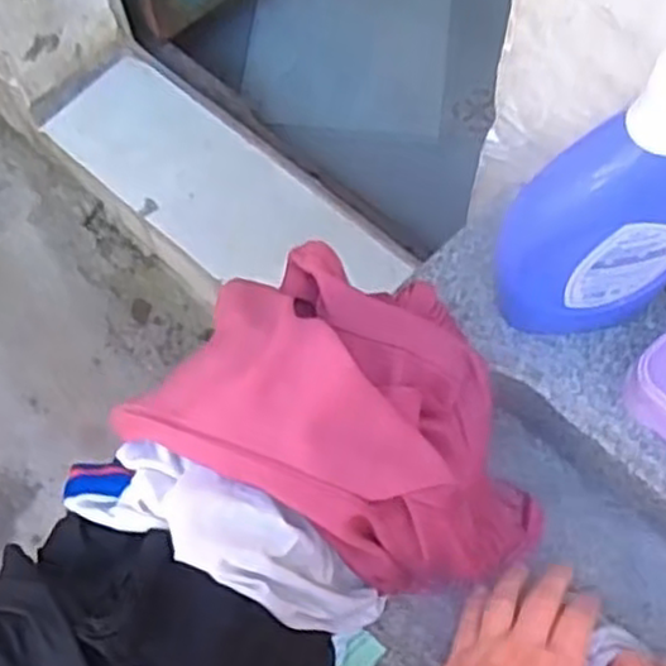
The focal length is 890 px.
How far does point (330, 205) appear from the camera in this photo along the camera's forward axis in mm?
1408

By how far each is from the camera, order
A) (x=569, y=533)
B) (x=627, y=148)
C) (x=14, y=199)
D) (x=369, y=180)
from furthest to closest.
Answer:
1. (x=14, y=199)
2. (x=369, y=180)
3. (x=569, y=533)
4. (x=627, y=148)

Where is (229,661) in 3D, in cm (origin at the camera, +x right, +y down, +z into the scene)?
(-5.2, 16.5, 43.6)

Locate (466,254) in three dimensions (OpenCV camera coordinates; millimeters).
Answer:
(89, -51, 598)

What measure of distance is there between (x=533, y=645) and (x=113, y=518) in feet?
0.80

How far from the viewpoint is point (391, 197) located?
139.9 cm

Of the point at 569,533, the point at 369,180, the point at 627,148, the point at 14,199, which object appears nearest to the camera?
the point at 627,148

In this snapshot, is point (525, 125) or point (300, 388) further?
point (525, 125)

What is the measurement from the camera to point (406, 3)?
1681 mm

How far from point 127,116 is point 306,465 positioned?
1.13 metres

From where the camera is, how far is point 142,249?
152.9 cm

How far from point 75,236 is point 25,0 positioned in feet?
1.23

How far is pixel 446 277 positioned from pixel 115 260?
103.0 cm

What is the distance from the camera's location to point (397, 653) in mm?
540

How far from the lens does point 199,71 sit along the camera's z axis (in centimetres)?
153.7

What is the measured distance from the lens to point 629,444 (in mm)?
538

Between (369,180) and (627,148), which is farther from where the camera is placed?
(369,180)

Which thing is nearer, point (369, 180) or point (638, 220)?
point (638, 220)

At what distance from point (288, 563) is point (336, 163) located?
1054 mm

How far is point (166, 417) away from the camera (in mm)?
470

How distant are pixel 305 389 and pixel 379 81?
133.6cm

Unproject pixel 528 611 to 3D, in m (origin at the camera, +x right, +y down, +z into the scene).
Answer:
(0.115, 0.163, 0.508)

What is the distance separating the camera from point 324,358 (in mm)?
461
